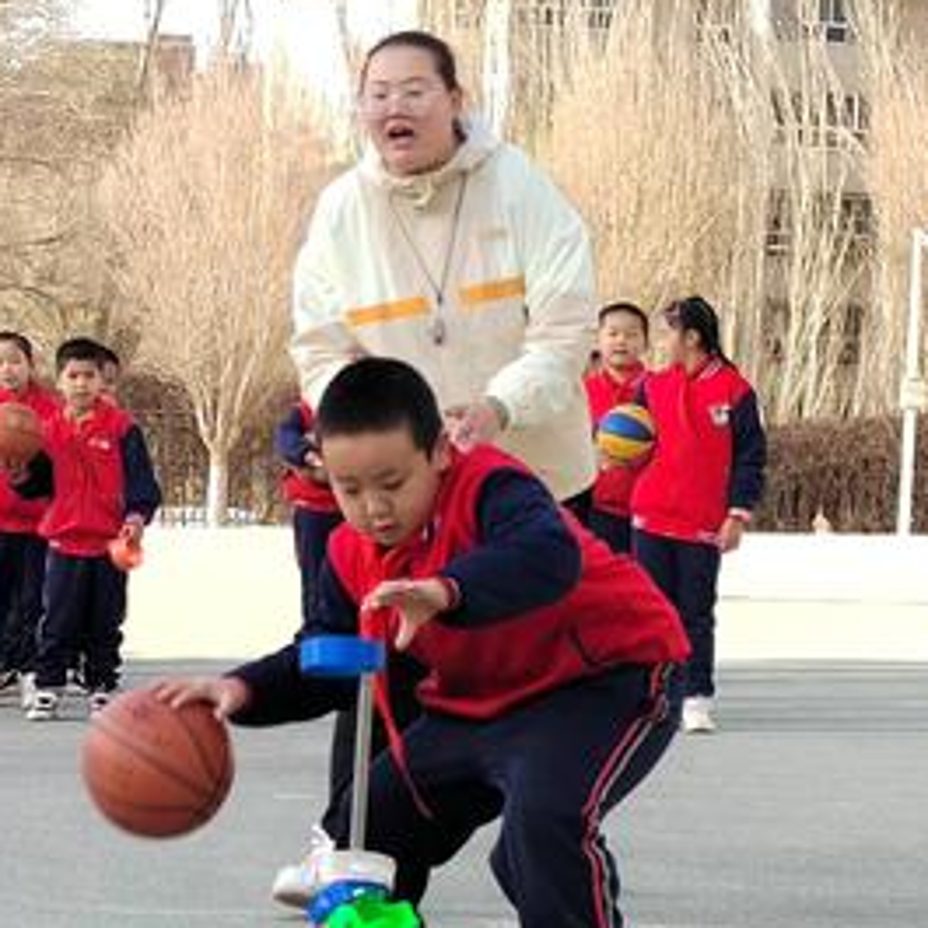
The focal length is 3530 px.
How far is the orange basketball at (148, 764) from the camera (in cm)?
625.4
